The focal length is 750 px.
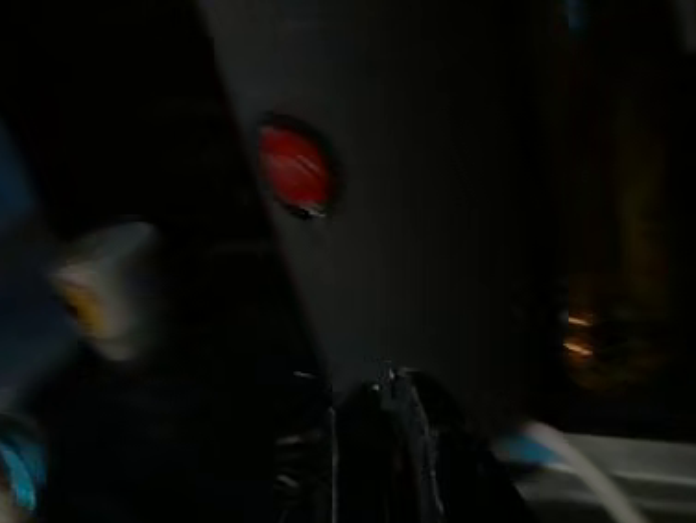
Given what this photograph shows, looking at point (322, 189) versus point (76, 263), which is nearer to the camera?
point (322, 189)

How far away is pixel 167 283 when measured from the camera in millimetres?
545

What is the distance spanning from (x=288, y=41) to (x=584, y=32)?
0.107 meters

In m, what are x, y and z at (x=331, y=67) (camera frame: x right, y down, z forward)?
(-0.006, -0.067, 0.261)

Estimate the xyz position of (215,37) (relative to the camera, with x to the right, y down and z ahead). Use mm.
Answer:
(-49, -81, 274)

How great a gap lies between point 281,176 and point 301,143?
0.018m

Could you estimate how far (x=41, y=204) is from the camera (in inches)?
21.85

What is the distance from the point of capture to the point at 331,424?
0.289 ft

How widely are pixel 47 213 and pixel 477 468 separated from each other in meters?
0.537

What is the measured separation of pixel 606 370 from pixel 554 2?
0.164 m

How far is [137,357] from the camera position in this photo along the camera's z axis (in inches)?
20.96

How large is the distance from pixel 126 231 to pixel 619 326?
0.355m

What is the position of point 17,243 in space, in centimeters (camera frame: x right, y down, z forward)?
(-24.4, -1.4, 54.3)

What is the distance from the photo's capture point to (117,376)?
520 millimetres

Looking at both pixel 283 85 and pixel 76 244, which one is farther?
pixel 76 244

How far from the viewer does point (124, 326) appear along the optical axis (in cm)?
54.4

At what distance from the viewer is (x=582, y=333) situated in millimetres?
339

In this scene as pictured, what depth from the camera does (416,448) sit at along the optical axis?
0.082m

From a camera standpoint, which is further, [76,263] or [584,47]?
[76,263]

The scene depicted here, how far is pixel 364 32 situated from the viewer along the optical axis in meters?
0.256
